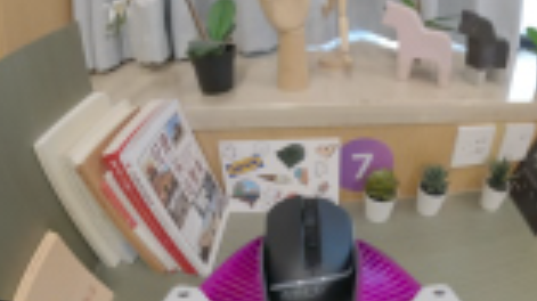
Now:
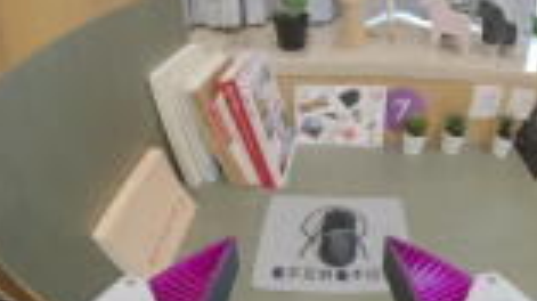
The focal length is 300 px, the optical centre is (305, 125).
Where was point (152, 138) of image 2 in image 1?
[50, 218]
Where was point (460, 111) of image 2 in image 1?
[439, 161]
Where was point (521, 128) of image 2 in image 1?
[516, 170]
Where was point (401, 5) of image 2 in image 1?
[362, 22]
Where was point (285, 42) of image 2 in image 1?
[207, 84]
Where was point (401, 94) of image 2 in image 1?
[360, 146]
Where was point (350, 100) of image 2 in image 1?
[292, 158]
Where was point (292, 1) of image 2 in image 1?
[213, 30]
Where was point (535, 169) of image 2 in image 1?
[536, 223]
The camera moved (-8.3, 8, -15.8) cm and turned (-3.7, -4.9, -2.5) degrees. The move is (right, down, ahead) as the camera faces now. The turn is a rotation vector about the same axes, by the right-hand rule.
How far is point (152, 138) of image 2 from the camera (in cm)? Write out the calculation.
Match in image 1: (50, 218)
Lens distortion: too large to triangulate
Depth ≈ 49.8 cm
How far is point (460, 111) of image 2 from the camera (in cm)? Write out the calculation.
Match in image 1: (439, 161)
Lens distortion: too large to triangulate
Depth ≈ 66.4 cm
